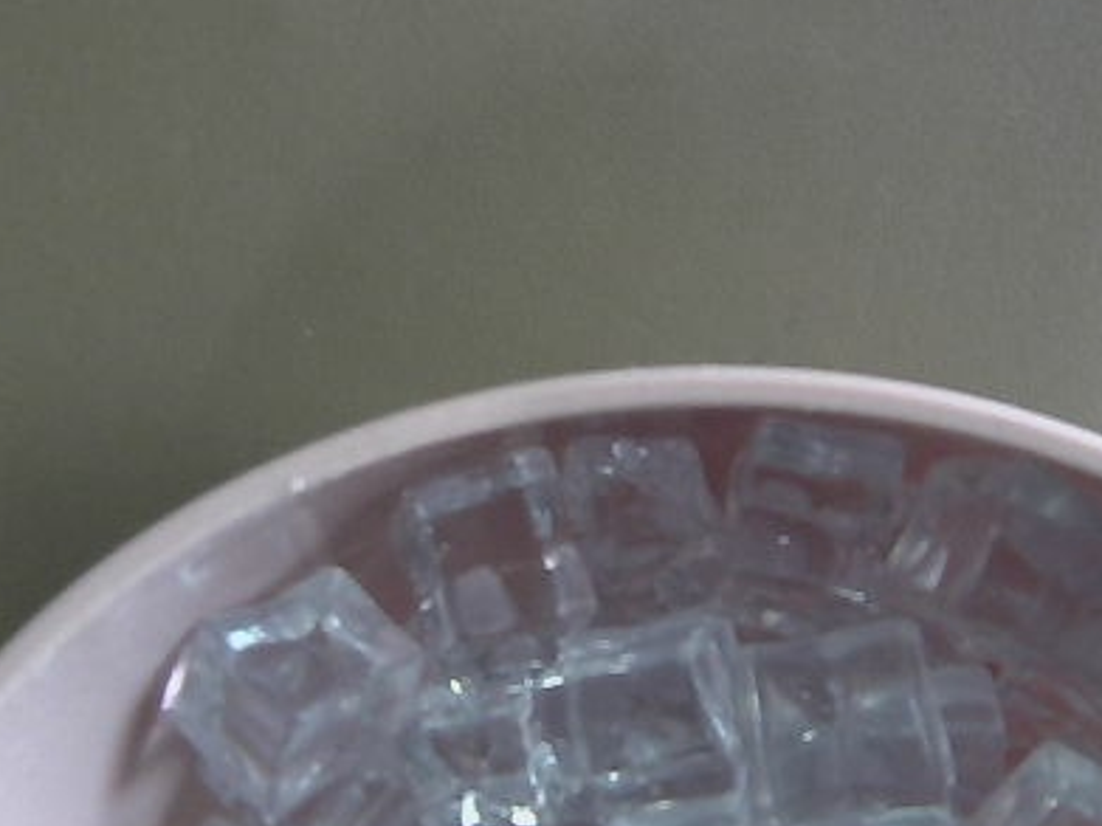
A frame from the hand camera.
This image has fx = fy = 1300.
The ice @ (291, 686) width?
Roughly 3 cm.
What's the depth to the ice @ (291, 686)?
Approximately 17 cm.
